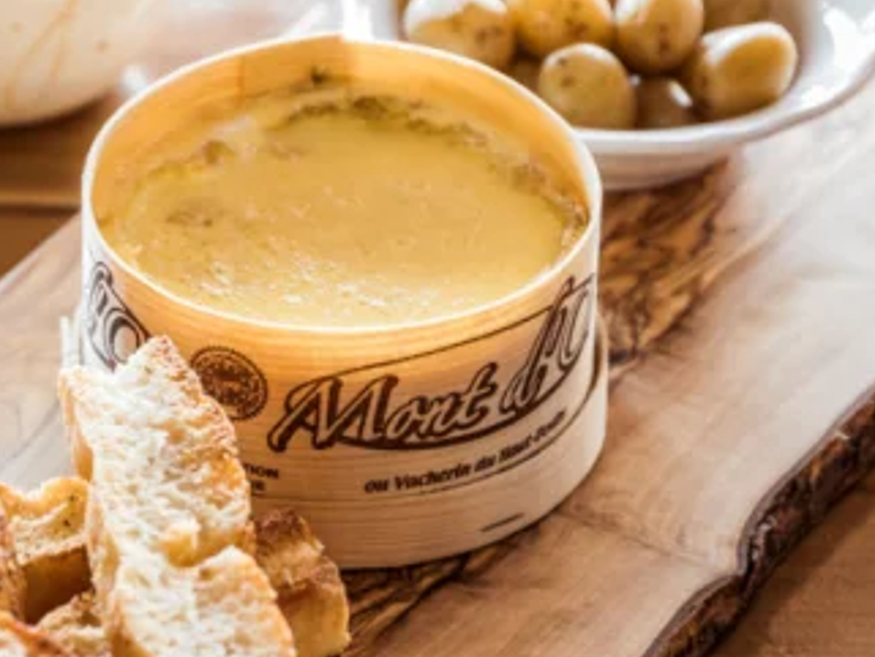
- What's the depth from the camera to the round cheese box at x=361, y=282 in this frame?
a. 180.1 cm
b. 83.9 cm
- b.
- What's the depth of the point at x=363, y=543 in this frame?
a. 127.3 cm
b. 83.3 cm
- b.
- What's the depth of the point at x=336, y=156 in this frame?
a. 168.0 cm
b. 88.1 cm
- b.
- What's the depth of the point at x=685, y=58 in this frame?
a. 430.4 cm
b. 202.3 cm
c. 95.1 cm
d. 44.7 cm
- c.
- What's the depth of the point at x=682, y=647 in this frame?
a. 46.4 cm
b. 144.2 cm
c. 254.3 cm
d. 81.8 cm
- d.
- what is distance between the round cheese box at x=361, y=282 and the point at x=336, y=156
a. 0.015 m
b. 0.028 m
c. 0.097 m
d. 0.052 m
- d.
